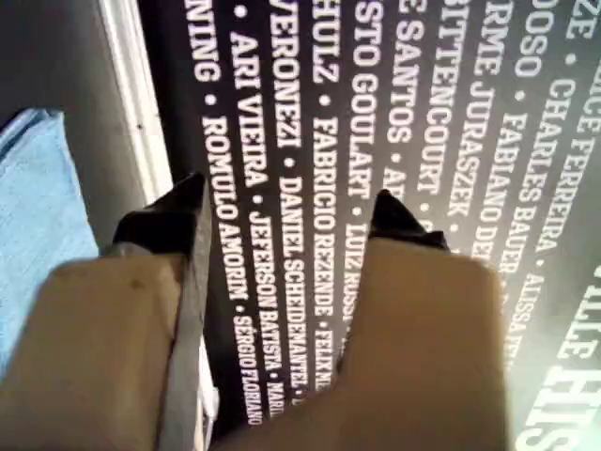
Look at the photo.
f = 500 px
(1) Which one's nearer, pixel (240, 304) or pixel (382, 152)?
[1] pixel (240, 304) [2] pixel (382, 152)
Solution: 2
(2) Pixel (574, 67) further away than pixel (516, 303)?
[1] Yes [2] No
Solution: 2
(3) How far back from the lens is pixel (268, 53)?
[1] 27.7 centimeters [2] 52.5 centimeters
Solution: 2
(4) Distance between pixel (178, 156) and pixel (500, 158) please
[1] 25.2 centimeters [2] 61.2 centimeters [3] 95.2 centimeters [4] 39.3 centimeters
Solution: 4
